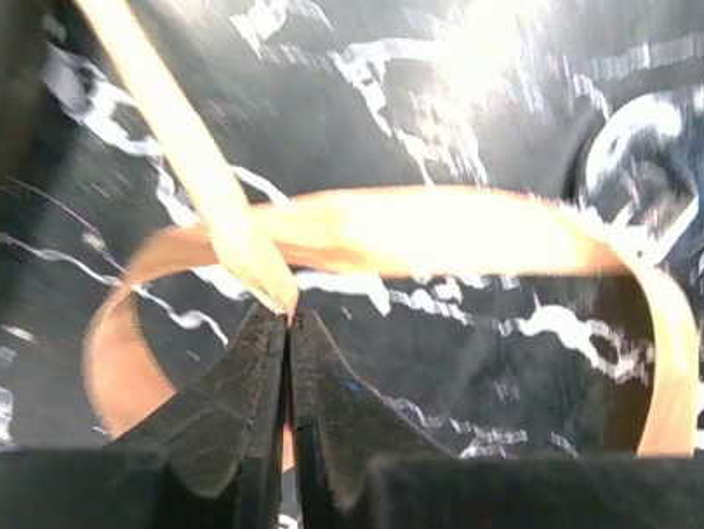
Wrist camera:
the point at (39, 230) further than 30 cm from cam No.
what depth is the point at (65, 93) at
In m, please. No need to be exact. Roughly 0.20 m.
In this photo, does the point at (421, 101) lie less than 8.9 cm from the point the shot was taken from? No.
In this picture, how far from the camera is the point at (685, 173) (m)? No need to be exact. Roughly 0.23 m.
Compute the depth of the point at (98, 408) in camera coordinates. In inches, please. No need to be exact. Roughly 9 in.
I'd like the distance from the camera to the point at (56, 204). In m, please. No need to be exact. Roughly 0.21 m.
